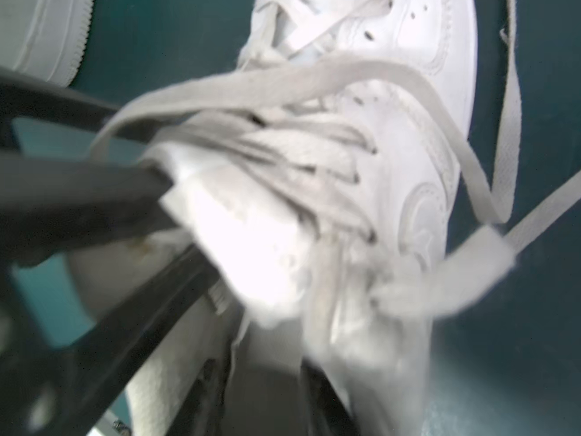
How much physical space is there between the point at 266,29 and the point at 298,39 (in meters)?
0.013

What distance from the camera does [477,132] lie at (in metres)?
0.156

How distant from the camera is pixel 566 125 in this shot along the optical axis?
0.485 ft

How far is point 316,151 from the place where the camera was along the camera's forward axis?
2.98 inches

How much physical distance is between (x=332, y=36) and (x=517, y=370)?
0.506 feet

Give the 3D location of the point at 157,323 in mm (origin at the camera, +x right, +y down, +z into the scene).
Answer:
(-33, 25, 71)

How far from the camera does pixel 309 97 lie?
0.278 feet

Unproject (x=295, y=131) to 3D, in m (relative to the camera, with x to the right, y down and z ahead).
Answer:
(0.001, -0.021, 0.076)

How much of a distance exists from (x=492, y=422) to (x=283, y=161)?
15.4 centimetres

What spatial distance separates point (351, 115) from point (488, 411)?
14.2 cm

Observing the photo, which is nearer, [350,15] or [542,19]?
[350,15]

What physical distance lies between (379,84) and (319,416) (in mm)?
93

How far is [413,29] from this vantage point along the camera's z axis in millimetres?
107

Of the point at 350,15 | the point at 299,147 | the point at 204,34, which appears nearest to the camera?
the point at 299,147

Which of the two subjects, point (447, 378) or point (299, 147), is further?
point (447, 378)

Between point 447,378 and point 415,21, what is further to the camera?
point 447,378

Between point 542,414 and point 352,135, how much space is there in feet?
0.474

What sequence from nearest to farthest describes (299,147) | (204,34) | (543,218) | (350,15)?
(299,147)
(350,15)
(543,218)
(204,34)

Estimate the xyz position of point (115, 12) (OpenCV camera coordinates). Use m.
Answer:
(-0.142, -0.155, 0.220)

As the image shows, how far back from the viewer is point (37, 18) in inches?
7.37

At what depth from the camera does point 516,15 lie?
0.154m

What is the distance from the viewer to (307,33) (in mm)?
106

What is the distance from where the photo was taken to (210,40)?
19.6 cm
